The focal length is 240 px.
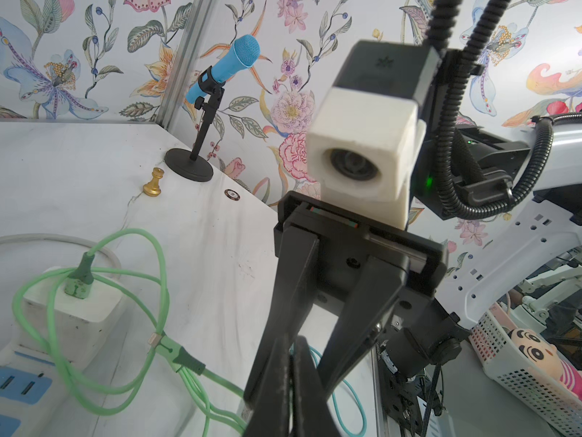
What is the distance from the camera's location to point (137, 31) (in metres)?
0.533

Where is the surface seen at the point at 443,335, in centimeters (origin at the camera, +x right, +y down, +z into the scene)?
(22.8, 16.4, 36.8)

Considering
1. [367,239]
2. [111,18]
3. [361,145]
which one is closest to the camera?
[361,145]

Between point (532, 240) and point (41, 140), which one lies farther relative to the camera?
point (41, 140)

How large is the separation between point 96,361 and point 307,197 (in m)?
0.242

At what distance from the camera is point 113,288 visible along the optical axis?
197 mm

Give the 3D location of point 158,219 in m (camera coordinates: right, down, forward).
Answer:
(-0.218, 0.001, 0.407)

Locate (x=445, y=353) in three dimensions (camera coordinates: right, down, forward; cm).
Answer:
(23.2, 18.9, 37.0)

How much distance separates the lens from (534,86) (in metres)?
0.528

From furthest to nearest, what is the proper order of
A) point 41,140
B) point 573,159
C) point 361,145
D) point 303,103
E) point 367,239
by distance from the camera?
point 303,103, point 41,140, point 573,159, point 367,239, point 361,145

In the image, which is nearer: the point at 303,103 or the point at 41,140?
the point at 41,140

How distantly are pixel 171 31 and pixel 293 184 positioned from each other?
0.477 m

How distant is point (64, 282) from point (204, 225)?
0.284 m

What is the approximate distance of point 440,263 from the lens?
0.122 meters

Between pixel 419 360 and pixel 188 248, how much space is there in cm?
40.4

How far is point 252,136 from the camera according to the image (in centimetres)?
71.4

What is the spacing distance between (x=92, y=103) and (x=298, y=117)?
47.6cm

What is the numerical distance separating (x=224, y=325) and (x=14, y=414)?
18.8 cm

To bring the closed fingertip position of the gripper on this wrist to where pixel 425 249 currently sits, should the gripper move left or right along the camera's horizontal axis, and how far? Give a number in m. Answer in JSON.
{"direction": "right", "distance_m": 0.069}

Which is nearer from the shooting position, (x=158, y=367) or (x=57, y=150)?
(x=158, y=367)

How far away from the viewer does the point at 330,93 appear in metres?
0.081

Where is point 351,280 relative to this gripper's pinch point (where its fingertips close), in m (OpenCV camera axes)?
(0.032, -0.016, 0.039)

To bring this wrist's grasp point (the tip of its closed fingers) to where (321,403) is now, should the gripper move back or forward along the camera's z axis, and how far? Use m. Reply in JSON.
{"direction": "back", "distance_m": 0.032}

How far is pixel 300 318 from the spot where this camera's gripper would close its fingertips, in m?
0.038

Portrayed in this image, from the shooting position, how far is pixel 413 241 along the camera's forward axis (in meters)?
0.129

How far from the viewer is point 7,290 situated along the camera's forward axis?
0.752ft

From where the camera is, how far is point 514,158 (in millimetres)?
188
